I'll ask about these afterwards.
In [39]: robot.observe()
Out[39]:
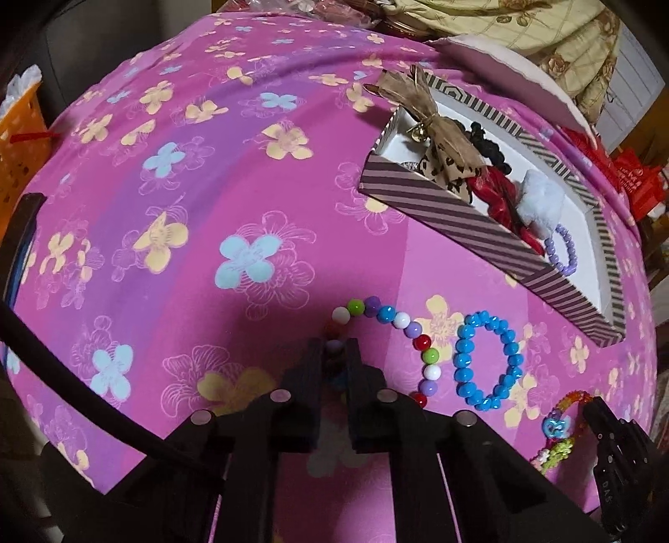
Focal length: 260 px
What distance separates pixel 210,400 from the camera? roughly 11.0 cm
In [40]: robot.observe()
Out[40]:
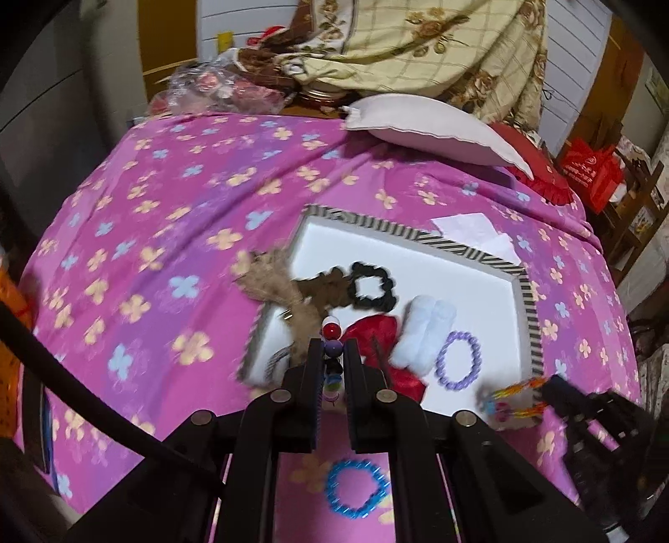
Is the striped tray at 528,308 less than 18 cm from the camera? no
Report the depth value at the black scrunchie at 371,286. roughly 30.1 cm
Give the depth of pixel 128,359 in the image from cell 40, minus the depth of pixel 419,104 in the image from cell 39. 4.8 cm
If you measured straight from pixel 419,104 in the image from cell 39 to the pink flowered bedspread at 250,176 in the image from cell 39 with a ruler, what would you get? roughly 14.5 cm
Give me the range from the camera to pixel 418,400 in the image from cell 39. roughly 12.3 cm
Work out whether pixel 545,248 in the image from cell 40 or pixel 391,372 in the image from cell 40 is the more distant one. pixel 545,248 in the image from cell 40
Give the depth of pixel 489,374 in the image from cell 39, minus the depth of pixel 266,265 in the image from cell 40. -9.7 cm
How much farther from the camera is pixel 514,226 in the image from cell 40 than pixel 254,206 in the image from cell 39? 26.6 cm
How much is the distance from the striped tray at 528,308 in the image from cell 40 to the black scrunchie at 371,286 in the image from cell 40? roughly 22.8 cm
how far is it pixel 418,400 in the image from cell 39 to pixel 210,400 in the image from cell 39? roughly 10.9 cm
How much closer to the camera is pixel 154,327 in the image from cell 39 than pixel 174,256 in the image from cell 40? 16.9 cm
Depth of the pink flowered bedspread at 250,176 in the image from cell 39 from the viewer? roughly 16.3 cm
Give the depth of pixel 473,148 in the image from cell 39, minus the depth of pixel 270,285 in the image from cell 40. -7.8 cm
